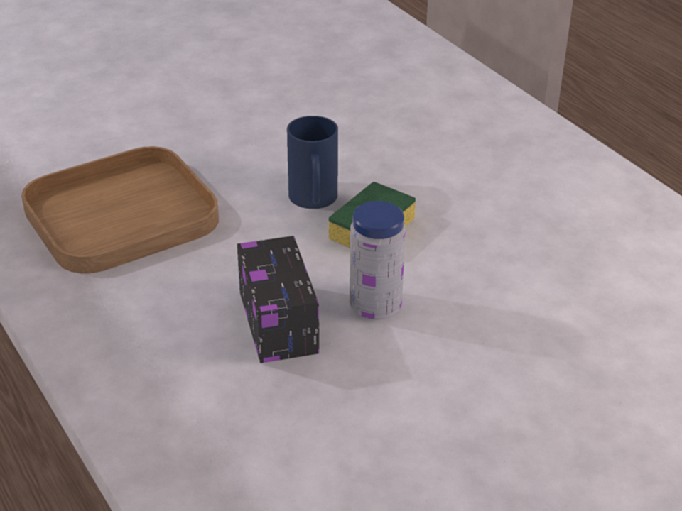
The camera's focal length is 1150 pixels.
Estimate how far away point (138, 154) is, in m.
1.644
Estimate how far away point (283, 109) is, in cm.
178.3
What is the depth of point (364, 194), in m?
1.539
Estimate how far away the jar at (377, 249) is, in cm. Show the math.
Actual size: about 14.4 cm
Opposite edges: (376, 319), (378, 201)
Apparent size = sqrt((378 - 376)^2 + (319 - 201)^2) = 118 px
Distance from the camera = focal length * actual size / apparent size = 1150 * 14.4 / 118 = 140.3 cm
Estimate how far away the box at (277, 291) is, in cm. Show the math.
Actual size: about 14.9 cm
Opposite edges: (269, 239), (289, 358)
Apparent size = sqrt((289 - 269)^2 + (358 - 239)^2) = 121 px
Distance from the camera = focal length * actual size / apparent size = 1150 * 14.9 / 121 = 141.6 cm
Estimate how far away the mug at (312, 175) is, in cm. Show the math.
Actual size: about 12.6 cm
Opposite edges: (312, 116), (312, 209)
Apparent size = 209 - 116 = 93 px
Distance from the camera = focal length * actual size / apparent size = 1150 * 12.6 / 93 = 155.8 cm
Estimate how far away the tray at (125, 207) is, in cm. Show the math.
Actual size: about 23.3 cm
Opposite edges: (37, 233), (204, 184)
Apparent size = sqrt((204 - 37)^2 + (233 - 184)^2) = 174 px
Distance from the camera = focal length * actual size / apparent size = 1150 * 23.3 / 174 = 154.0 cm
